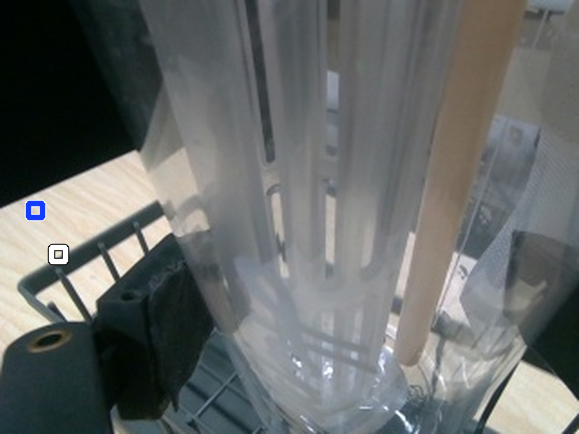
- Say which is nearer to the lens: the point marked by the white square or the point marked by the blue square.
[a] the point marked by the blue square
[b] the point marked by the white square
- b
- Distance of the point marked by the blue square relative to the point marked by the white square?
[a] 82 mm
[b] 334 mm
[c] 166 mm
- a
